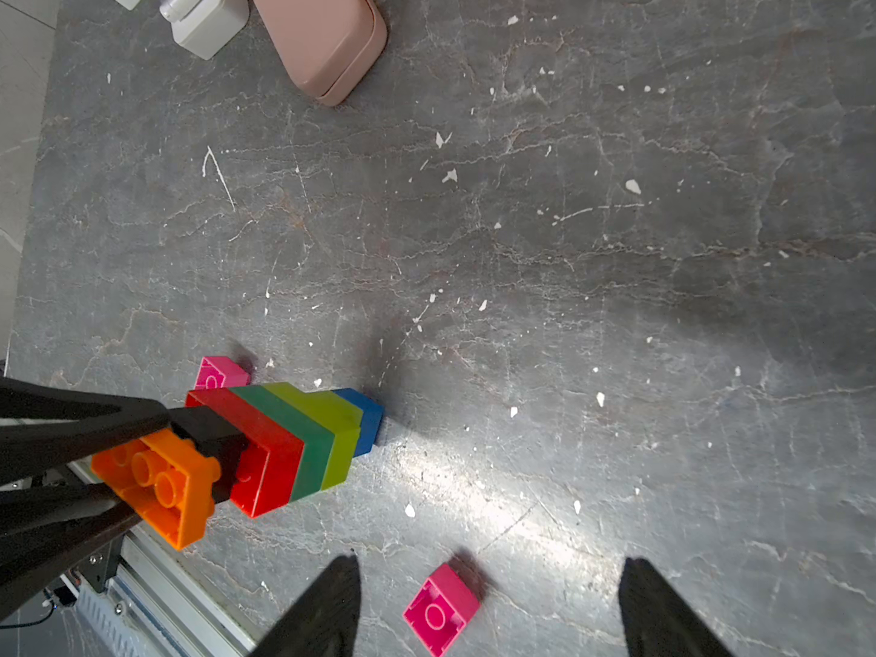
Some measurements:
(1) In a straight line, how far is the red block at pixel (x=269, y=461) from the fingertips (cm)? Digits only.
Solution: 13.2
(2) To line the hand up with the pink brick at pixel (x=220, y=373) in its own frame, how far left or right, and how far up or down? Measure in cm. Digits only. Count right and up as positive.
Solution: [-21.1, -7.0]
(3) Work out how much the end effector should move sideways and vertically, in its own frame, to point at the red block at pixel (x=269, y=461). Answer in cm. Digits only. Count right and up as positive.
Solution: [-10.2, -3.6]
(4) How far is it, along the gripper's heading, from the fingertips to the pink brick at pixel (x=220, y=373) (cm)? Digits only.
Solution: 20.3
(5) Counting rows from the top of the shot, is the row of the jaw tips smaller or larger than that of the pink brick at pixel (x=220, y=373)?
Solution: larger
